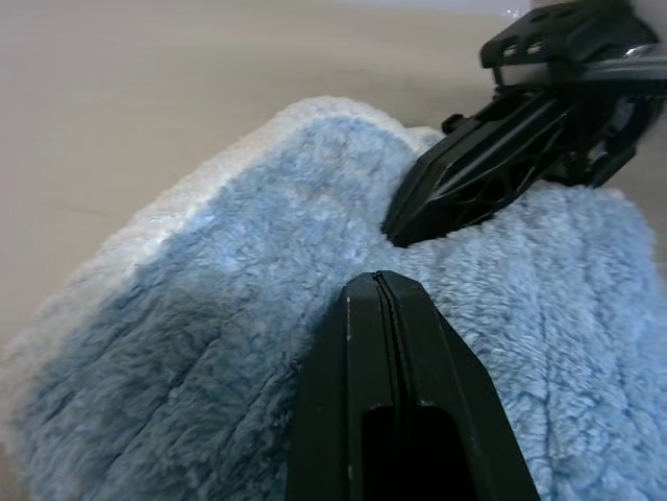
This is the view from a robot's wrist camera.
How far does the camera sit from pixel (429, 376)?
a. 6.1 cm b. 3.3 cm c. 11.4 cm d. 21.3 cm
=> a
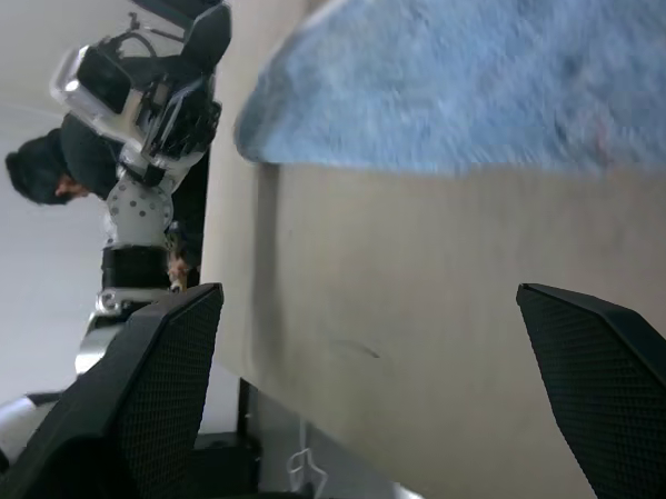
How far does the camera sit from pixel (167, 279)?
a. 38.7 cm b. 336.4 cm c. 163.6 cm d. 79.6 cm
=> a
